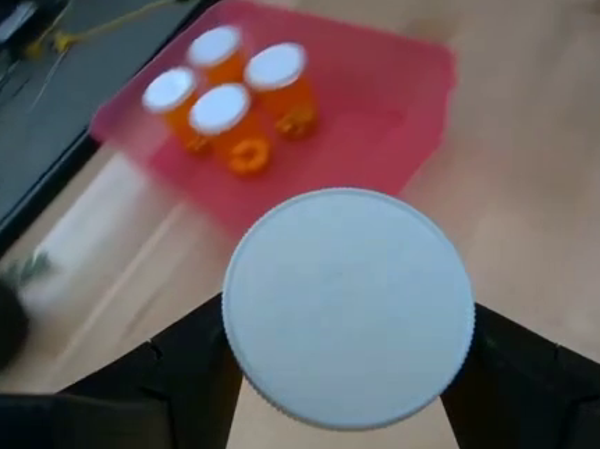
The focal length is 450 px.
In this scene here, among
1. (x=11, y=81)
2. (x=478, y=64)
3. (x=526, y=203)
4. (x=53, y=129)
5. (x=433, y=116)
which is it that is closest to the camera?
(x=526, y=203)

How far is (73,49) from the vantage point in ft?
7.507

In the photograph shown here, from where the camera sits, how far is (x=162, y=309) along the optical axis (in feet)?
1.127

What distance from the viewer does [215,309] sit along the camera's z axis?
0.087 meters

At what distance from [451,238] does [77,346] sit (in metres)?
0.294

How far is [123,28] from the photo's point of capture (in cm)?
227.2

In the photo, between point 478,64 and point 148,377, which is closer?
point 148,377

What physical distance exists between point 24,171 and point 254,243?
207.0 centimetres

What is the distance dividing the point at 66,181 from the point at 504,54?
0.441m

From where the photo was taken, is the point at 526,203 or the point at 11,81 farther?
the point at 11,81

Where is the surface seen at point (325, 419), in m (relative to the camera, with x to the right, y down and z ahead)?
(0.004, 0.032, 0.073)

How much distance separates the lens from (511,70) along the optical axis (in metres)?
0.391

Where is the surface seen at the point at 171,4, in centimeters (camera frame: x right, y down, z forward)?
(-66.3, -113.4, 228.6)

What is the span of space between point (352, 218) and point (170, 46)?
1.299 ft

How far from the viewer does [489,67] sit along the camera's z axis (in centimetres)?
40.0

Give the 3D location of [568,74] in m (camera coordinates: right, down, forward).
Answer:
(0.217, -0.122, 0.373)

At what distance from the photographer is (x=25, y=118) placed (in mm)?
2031

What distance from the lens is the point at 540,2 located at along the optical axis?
42.9 centimetres

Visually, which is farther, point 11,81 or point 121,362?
point 11,81

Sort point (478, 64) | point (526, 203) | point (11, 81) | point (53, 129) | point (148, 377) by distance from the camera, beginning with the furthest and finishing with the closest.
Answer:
point (11, 81) > point (53, 129) > point (478, 64) > point (526, 203) > point (148, 377)

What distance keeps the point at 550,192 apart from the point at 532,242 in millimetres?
43

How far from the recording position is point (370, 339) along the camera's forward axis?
77mm

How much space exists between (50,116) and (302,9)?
6.109 feet
